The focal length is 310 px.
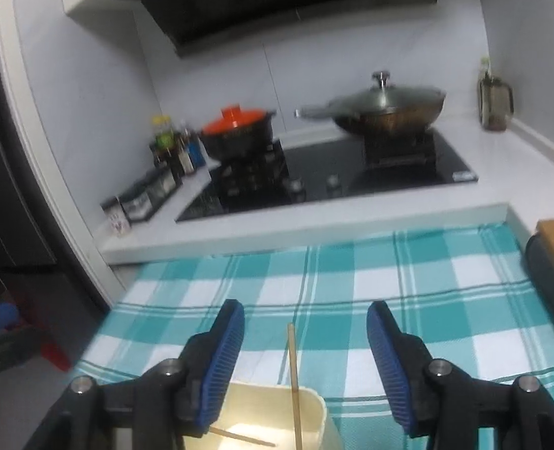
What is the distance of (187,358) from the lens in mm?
84

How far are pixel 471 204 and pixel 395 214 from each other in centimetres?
15.7

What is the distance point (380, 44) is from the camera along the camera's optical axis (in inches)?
33.95

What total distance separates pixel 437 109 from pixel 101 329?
928mm

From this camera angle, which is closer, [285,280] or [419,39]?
[285,280]

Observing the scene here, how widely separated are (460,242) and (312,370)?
0.357 meters

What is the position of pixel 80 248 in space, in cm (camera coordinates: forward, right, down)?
(73.9, -54.5, 6.4)

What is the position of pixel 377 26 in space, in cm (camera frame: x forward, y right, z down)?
(83.2, 31.3, -64.9)

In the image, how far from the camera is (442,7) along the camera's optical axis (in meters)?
0.730

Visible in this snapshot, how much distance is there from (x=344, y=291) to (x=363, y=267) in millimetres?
63

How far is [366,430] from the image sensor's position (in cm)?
29.6

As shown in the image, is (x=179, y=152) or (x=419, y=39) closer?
(x=419, y=39)

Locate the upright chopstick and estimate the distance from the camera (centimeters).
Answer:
[295, 406], 26.1 centimeters

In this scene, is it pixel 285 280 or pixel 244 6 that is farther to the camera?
pixel 244 6

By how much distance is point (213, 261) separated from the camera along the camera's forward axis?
2.275 ft

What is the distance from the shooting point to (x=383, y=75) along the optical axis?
69.4 cm

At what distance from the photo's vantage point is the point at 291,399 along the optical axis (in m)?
0.262

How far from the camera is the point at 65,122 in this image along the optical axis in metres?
0.698
